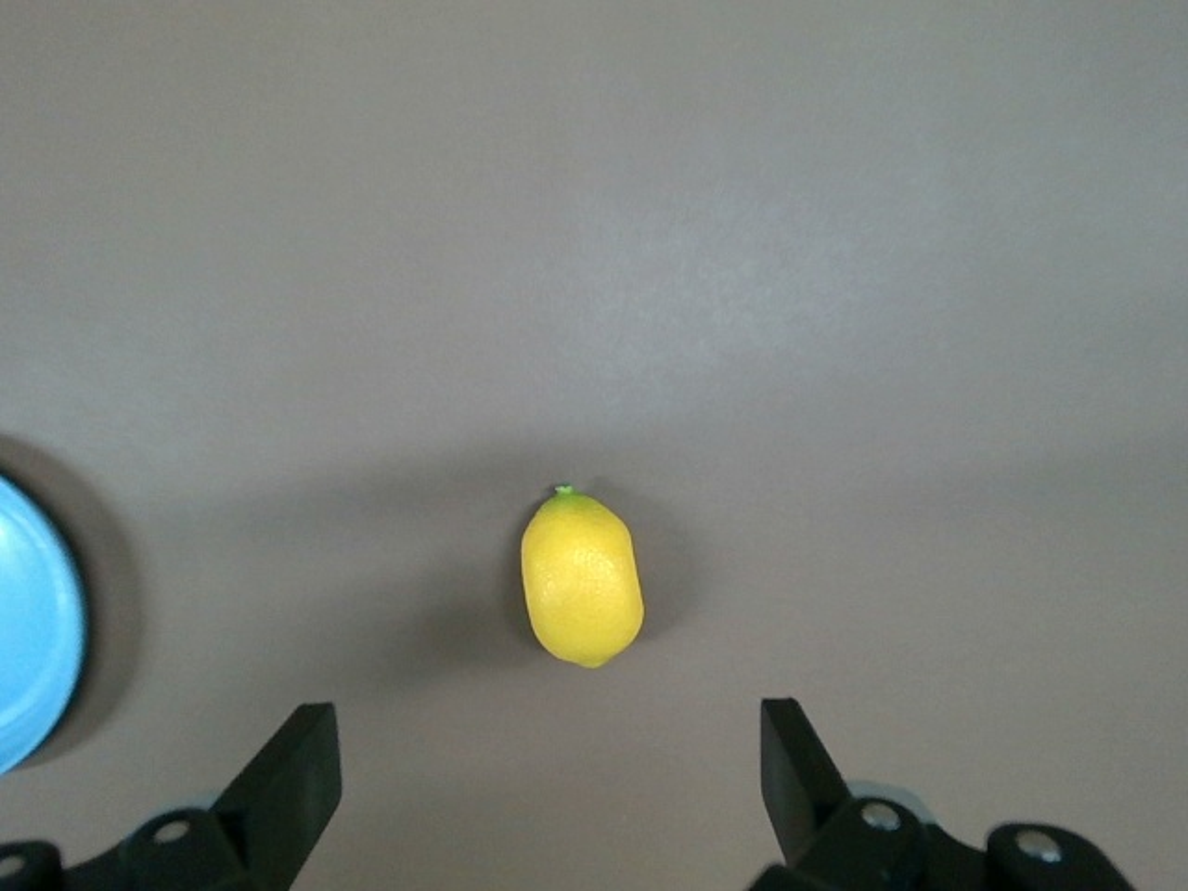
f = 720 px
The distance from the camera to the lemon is 0.34 m.
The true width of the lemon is 0.06 m.
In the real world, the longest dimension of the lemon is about 0.09 m.
